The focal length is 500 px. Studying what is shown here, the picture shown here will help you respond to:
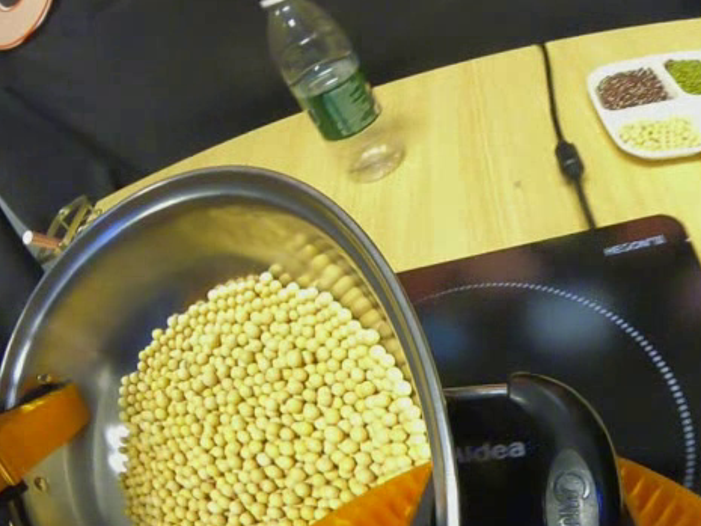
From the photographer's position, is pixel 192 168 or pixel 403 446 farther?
pixel 192 168

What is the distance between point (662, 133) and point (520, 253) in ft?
0.564

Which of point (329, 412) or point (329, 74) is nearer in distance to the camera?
point (329, 412)

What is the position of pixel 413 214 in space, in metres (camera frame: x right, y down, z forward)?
(0.047, -0.042, 0.374)

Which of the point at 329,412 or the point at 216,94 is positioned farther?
the point at 216,94

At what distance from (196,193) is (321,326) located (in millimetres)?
81

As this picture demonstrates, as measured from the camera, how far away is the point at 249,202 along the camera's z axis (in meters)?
0.190

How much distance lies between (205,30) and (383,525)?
655 millimetres

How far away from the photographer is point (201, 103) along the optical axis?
0.672m

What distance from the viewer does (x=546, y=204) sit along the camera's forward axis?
1.041 feet

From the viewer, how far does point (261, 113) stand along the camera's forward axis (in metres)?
0.680

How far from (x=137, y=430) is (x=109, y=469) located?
0.122ft

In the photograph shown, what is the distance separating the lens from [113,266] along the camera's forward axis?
0.749ft

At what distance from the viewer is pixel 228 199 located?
0.195 metres

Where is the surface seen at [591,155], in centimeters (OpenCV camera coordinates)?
(17.2, -9.3, 32.6)

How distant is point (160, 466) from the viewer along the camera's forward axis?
0.209 metres

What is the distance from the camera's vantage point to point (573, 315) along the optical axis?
0.675 ft
